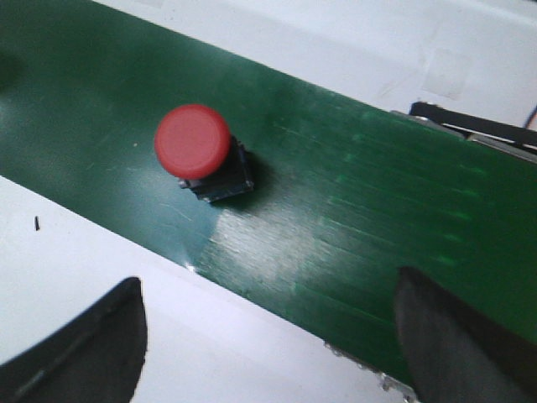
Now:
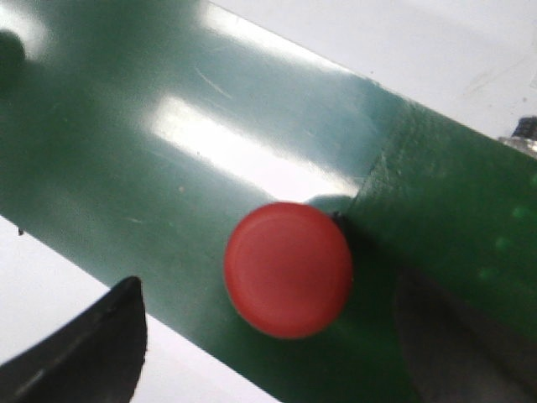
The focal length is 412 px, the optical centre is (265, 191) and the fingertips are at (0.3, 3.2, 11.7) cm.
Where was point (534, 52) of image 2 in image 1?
[420, 67]
